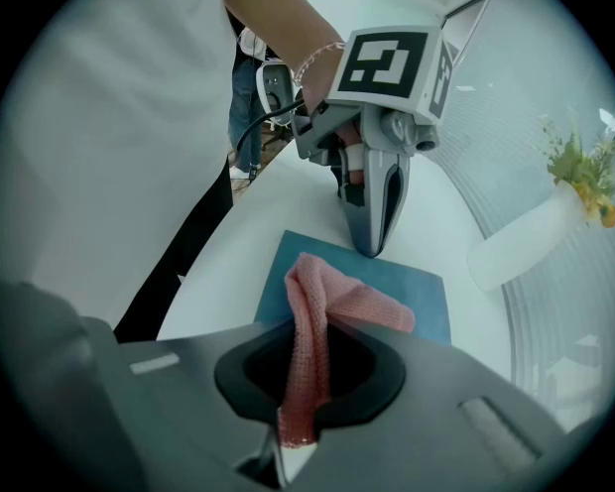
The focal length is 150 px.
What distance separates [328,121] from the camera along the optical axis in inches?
3.55

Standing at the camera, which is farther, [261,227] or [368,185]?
[261,227]

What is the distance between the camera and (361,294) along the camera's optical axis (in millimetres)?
114

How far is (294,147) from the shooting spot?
26.0 centimetres

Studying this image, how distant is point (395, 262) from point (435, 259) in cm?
9.4

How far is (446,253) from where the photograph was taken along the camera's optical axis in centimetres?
20.1

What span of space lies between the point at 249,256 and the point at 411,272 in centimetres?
18.1

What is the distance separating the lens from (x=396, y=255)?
0.171 meters

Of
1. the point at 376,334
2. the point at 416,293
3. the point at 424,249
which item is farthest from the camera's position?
the point at 424,249

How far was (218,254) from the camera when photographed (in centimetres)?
13.0

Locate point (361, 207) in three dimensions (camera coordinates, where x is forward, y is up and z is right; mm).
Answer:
(120, 32, 46)

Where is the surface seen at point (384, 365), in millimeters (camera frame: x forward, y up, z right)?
(48, -49, 31)

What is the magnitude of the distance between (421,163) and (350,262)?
1.892 ft

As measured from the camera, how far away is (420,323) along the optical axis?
4.90 inches

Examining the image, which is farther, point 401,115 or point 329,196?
point 329,196

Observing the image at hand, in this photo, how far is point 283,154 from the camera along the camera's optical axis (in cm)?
23.8

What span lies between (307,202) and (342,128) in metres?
0.099

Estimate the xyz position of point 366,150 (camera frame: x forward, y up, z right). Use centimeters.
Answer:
(9.0, 6.8, 4.2)

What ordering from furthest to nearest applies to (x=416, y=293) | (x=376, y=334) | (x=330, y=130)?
(x=416, y=293) > (x=330, y=130) > (x=376, y=334)

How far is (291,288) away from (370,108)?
0.440 ft

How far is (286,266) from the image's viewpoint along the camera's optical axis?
130 millimetres

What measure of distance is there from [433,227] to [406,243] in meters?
0.110

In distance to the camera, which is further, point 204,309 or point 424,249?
point 424,249
